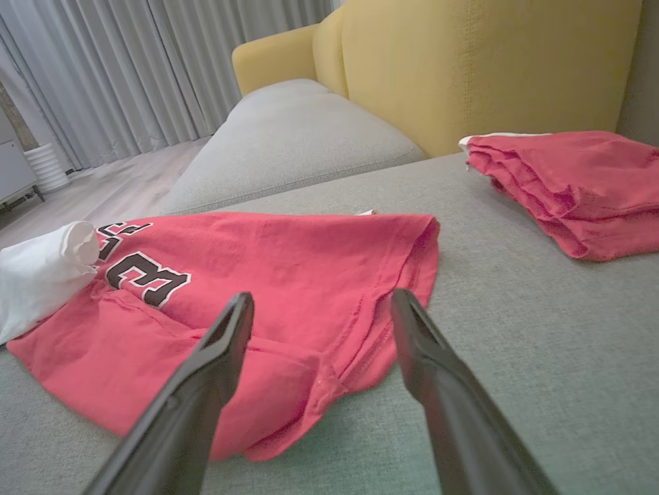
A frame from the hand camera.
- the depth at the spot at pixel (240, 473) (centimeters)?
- approx. 15.5 cm
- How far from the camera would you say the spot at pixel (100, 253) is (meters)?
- approx. 0.283 m
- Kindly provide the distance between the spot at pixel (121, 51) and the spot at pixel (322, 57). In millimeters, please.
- approx. 2374 mm
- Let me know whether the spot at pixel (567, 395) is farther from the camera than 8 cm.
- yes
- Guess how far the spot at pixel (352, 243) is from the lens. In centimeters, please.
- approx. 25.7 cm
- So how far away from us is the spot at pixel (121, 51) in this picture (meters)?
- approx. 3.192 m
